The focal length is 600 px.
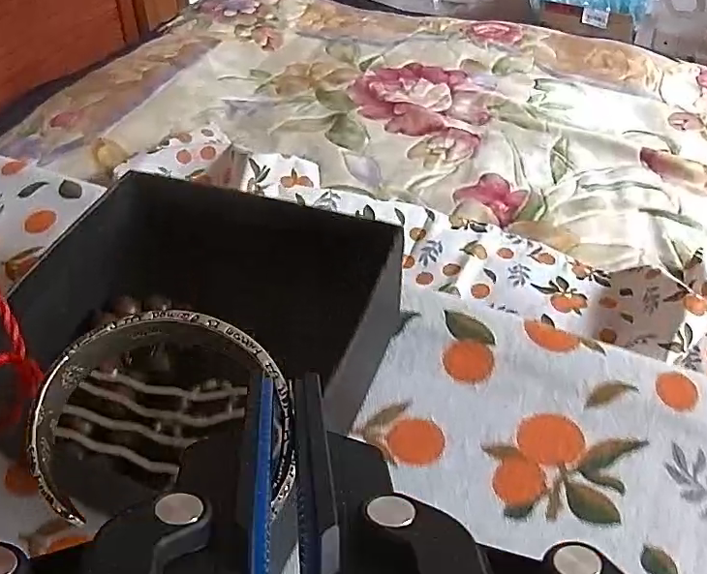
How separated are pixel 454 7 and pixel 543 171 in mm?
1274

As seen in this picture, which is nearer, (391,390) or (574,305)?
(391,390)

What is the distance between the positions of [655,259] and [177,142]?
0.665 metres

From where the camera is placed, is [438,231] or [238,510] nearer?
[238,510]

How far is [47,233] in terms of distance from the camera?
30.7 cm

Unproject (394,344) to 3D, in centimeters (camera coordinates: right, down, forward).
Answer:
(1.8, 2.4, 25.2)

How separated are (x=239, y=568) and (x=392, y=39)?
1.235 meters

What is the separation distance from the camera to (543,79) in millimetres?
1052

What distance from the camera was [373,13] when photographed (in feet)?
4.156

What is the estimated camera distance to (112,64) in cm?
101.6

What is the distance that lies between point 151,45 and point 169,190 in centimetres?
103.1

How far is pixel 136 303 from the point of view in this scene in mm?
253

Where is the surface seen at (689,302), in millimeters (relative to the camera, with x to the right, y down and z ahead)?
(338, 21, 532)

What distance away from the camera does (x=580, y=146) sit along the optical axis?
2.897 ft

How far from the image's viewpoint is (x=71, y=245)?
22.3 centimetres

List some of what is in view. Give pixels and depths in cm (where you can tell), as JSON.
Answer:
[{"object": "black open box", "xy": [248, 252], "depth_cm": 24.4}, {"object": "engraved silver open bangle", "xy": [141, 358]}]

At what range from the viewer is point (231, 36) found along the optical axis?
1.147m
